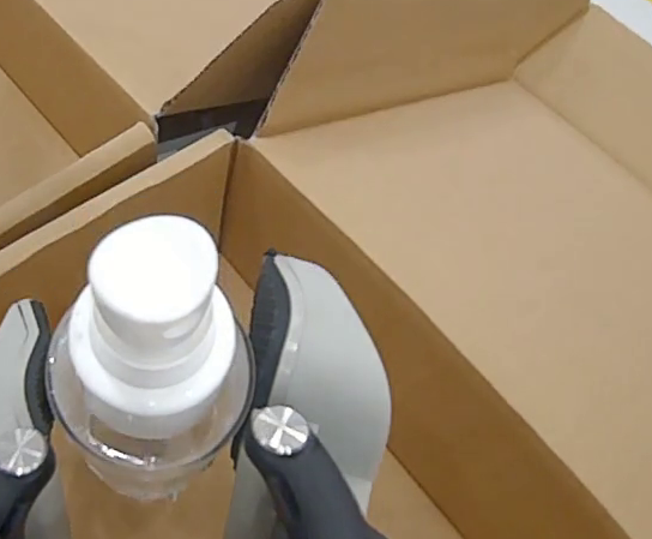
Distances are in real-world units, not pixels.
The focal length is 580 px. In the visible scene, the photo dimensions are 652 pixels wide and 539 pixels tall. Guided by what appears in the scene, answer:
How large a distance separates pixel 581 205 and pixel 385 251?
0.126 metres

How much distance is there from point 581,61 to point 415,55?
0.465 ft

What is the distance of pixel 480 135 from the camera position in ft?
0.911

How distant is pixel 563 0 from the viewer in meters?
0.337

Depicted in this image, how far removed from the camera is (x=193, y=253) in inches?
3.30

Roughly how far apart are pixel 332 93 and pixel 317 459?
0.527 ft

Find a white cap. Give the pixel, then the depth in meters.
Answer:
(152, 349), 0.083 meters

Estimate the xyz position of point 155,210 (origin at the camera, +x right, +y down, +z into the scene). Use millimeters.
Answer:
(-59, -20, 191)

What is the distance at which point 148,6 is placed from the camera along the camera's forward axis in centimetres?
24.5

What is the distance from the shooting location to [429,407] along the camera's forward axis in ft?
0.639

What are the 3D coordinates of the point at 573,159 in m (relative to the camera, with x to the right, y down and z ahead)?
(0.114, -0.052, 0.310)

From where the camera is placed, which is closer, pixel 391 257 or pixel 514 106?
pixel 391 257

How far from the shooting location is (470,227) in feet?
0.718

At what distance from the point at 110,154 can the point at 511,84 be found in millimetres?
239

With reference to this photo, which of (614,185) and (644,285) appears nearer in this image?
(644,285)

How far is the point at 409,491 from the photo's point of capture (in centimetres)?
21.9

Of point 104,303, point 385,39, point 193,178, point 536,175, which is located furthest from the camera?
point 536,175

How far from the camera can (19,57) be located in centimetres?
24.7
